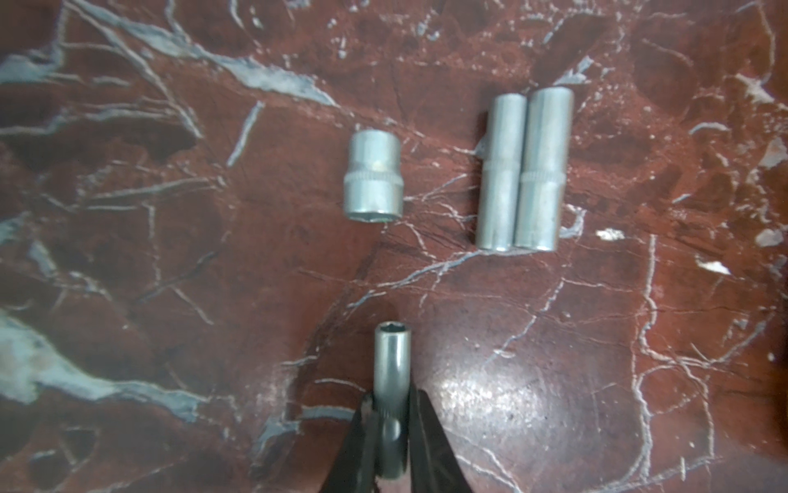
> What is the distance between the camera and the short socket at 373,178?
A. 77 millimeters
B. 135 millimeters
A
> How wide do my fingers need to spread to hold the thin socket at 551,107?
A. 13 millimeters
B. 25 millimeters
A
